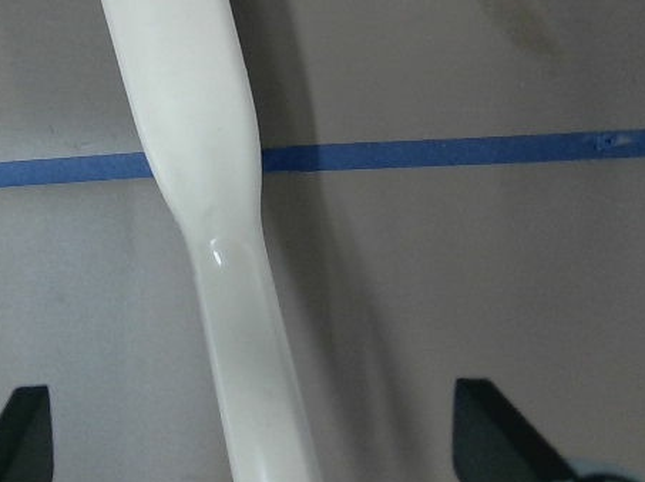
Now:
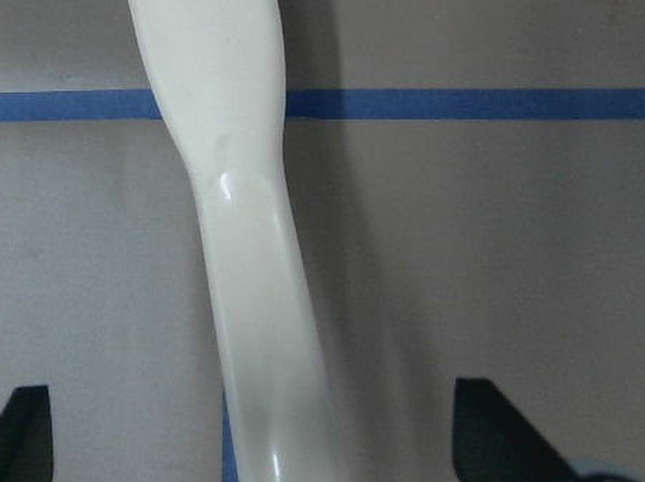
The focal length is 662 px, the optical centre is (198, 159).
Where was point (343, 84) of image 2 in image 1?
[319, 140]
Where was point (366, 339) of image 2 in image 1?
[350, 360]
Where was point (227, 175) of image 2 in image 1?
[215, 241]
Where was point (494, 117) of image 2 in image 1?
[452, 163]
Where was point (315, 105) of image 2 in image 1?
[295, 160]
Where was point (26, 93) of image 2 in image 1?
[46, 160]
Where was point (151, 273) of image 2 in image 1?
[162, 311]
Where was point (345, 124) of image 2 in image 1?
[322, 175]
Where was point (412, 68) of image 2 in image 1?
[378, 124]
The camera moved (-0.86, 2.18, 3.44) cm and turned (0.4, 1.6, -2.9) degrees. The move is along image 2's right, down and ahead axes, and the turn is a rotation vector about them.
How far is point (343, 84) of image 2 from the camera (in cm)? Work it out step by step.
Same point in image 1: (319, 140)
Lens distortion: small
With the camera's turn undone = (319, 140) rotated by (-0.4, -1.6, 2.9) degrees = (301, 150)
Parallax in y = 150 − 84 = 66 px
Pixels from centre = 150 − 159 = -9 px
Depth = (focal length × move down − pixels from centre × move ahead) ÷ parallax = (662 × 2.18 − (-9) × 3.44) ÷ 66 = (1443.16 − (-30.96)) ÷ 66 = 1474.12 ÷ 66 = 22.3 cm
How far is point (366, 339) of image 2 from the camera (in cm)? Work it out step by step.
Same point in image 1: (350, 360)
Lens distortion: small
With the camera's turn undone = (350, 360) rotated by (-0.4, -1.6, 2.9) degrees = (321, 371)
Parallax in x = 321 − 366 = -45 px
Pixels from centre = 321 − 198 = 123 px
Depth = (focal length × move right − pixels from centre × move ahead) ÷ parallax = (662 × (-0.86) − 123 × 3.44) ÷ (-45) = (-569.32 − 423.12) ÷ (-45) = -992.44 ÷ (-45) = 22.1 cm
